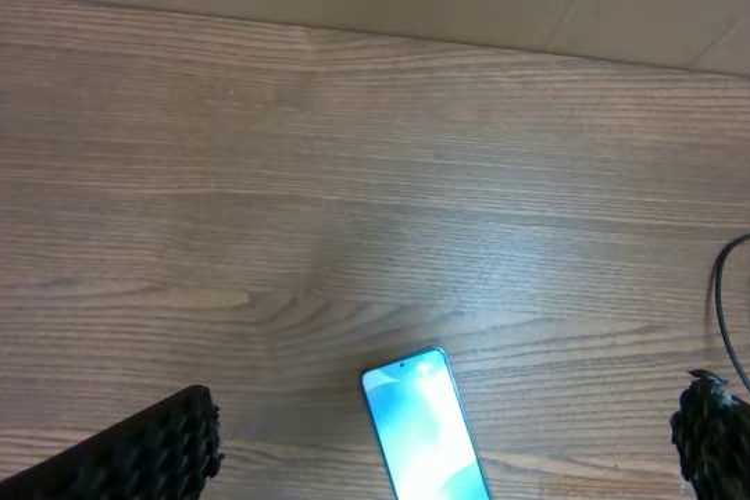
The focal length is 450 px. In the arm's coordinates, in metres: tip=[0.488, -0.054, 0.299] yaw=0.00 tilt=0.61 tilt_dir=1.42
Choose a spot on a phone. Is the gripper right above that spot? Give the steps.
Phone: pixel (410, 389)
Spot straight below the gripper: (396, 341)
Gap right in the image ≈ 0.013 m
Gap up in the image ≈ -0.040 m
Image right, in the arm's axes = (cos(yaw), sin(yaw)) = (cos(0.00), sin(0.00)) = (1.000, 0.000)
Image up, in the arm's axes = (-sin(yaw), cos(yaw)) = (0.000, 1.000)
Move = gap right × image right + gap up × image up = 0.013 × (1.000, 0.000) + (-0.040) × (0.000, 1.000) = (0.013, -0.040) m
Goal = tip + move = (0.488, -0.054) + (0.013, -0.040) = (0.501, -0.094) m
Distance to move = √(0.013² + (-0.040)²) = 0.042 m
Lined up (within 0.02 m)? 0.042 ≥ 0.02, so no
